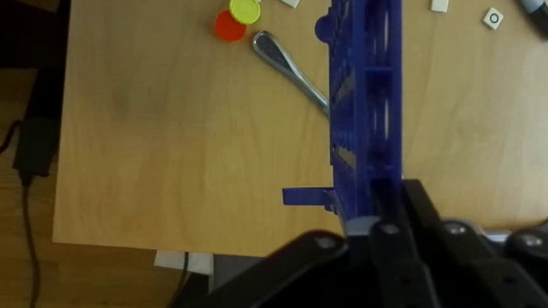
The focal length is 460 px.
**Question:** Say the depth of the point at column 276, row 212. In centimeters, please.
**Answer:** Approx. 53.9 cm

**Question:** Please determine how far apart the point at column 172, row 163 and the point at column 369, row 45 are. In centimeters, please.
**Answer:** Approx. 38.1 cm

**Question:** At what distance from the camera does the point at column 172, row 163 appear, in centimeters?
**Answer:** Approx. 51.4 cm

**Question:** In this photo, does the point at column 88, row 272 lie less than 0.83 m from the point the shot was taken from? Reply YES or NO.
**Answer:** NO

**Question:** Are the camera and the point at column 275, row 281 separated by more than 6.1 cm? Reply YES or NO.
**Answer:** YES

